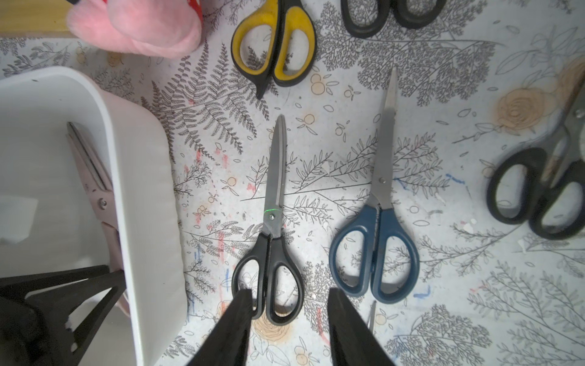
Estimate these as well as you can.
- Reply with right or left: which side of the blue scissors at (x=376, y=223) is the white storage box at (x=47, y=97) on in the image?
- Left
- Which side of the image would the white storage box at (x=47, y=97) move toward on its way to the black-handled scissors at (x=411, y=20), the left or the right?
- Right
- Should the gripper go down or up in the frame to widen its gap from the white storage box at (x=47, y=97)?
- Down
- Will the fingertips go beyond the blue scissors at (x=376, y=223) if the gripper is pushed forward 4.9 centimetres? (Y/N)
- N
